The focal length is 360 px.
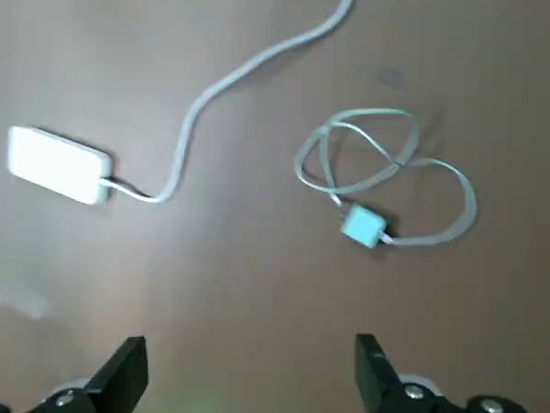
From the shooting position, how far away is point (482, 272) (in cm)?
45.8

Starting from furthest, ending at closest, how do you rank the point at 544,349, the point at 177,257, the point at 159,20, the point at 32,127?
1. the point at 32,127
2. the point at 177,257
3. the point at 159,20
4. the point at 544,349

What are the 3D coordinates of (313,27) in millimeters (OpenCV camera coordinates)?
(51, -233, 466)

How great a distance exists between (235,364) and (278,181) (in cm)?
32.6

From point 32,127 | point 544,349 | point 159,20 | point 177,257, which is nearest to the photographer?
point 544,349

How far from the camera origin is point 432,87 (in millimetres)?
438

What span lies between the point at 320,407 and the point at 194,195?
1.302 ft

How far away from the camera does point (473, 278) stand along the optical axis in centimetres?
46.2

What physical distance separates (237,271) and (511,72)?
448 millimetres

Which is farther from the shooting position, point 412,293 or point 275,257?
point 275,257

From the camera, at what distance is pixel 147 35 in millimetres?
538

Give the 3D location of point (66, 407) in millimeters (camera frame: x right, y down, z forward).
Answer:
(-55, 53, 92)

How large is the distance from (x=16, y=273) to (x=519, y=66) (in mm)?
916

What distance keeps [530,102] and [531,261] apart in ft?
0.631

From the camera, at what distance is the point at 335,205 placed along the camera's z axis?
0.500 meters

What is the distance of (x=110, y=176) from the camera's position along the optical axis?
604 millimetres

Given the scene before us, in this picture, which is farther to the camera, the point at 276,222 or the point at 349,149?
the point at 276,222

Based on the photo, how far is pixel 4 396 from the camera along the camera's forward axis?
802mm

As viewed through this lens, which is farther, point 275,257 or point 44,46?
point 44,46

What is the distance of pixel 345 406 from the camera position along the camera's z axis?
55.1 centimetres

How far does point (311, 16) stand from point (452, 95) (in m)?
0.206

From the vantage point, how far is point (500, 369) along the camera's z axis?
1.550 feet

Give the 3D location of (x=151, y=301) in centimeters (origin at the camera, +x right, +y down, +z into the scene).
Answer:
(-22.0, 17.0, 62.7)
